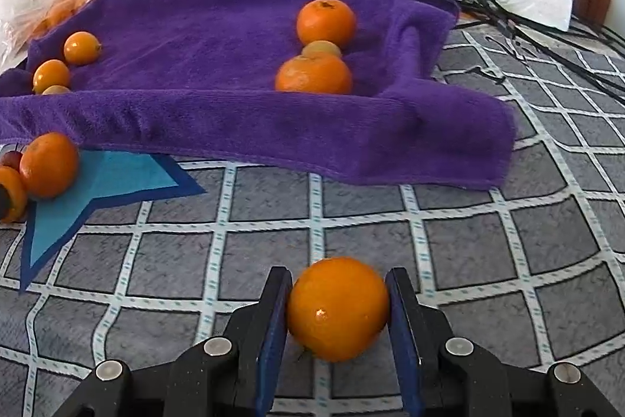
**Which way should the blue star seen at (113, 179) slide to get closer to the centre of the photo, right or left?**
Right

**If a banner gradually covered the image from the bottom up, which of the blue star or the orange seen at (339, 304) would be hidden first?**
The orange

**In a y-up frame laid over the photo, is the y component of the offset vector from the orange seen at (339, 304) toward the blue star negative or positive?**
Positive

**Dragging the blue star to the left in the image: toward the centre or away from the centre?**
Away from the centre

